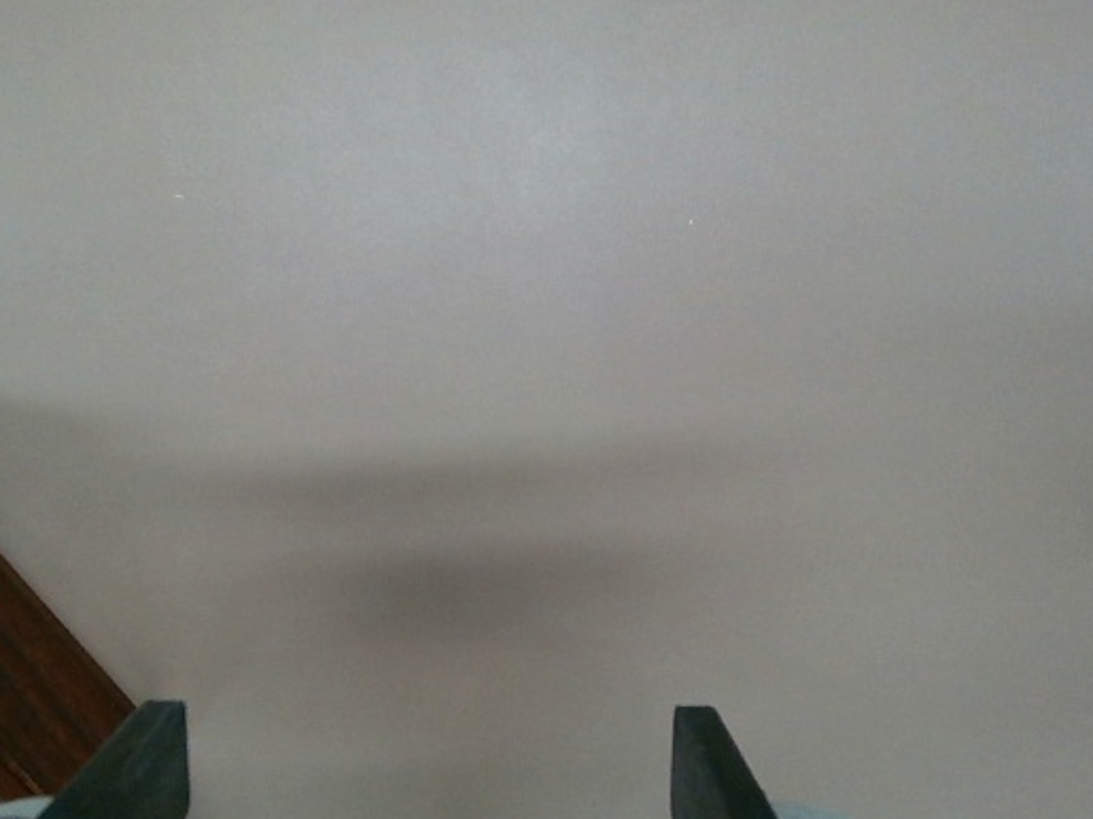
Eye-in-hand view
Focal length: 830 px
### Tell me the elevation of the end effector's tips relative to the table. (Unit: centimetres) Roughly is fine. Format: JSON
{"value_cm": 40}

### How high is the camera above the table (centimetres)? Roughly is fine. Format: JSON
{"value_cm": 55}

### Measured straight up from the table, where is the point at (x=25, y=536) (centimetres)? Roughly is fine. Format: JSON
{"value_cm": 0}

